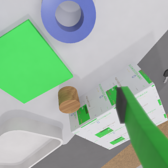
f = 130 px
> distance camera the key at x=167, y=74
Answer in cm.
about 26.9 cm
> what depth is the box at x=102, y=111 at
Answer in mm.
about 211 mm
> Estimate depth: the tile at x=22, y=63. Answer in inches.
about 7.3 in
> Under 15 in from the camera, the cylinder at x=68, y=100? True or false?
true
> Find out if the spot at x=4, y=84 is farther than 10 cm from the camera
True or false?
true
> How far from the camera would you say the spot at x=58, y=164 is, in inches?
about 18.9 in
